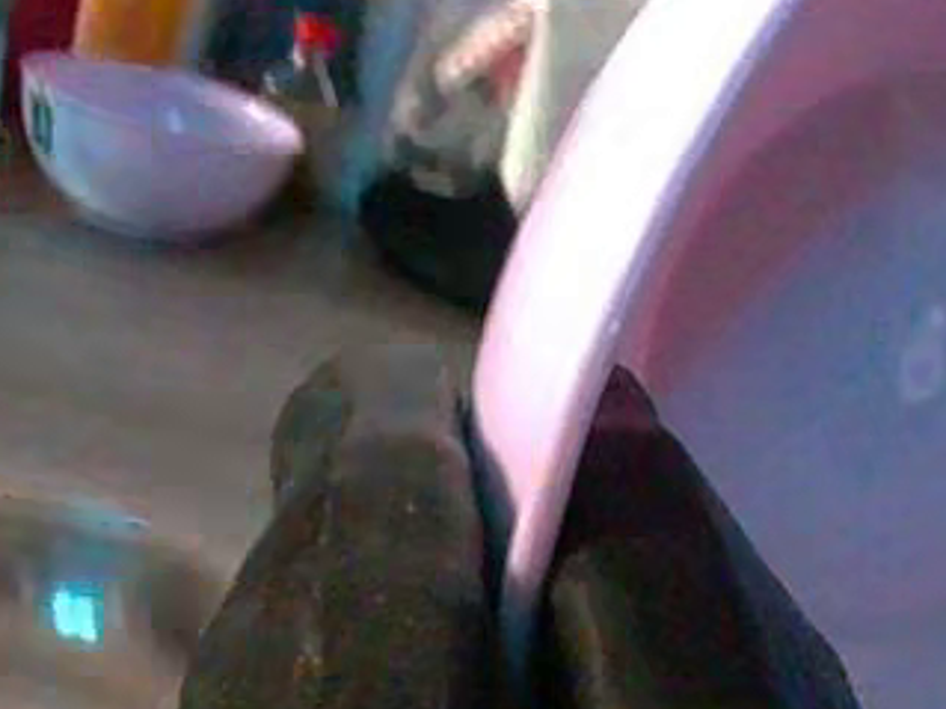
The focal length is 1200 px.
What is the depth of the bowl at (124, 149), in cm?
56.8
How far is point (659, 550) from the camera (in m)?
0.06
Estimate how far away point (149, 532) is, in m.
0.28
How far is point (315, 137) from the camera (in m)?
0.67
